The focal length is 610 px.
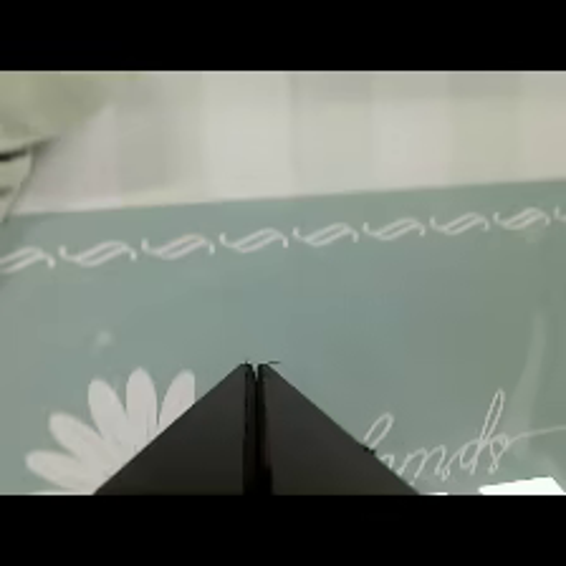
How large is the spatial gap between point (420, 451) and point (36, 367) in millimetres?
197

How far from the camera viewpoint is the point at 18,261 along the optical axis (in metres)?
0.258

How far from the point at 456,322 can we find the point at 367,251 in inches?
2.47

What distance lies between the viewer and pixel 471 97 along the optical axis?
0.963 ft

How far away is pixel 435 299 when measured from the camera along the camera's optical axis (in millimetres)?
309

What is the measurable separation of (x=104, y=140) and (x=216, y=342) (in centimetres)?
10.3

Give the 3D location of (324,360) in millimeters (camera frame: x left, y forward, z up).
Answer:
(-30, 299, -33)

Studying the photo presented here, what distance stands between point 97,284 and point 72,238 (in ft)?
0.074

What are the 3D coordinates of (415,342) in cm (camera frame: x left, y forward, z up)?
(-7.7, 31.0, -2.5)

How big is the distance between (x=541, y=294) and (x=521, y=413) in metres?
0.066

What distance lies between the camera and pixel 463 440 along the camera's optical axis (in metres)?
0.325

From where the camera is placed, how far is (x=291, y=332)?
11.54 inches

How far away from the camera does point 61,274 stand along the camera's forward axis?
263mm

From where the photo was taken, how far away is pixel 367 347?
0.304 metres

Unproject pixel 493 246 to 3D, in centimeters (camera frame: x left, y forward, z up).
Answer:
(-11.8, 31.1, 2.4)

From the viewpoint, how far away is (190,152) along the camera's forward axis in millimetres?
267

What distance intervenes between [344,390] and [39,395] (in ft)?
0.474

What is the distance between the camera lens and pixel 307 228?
0.286 m
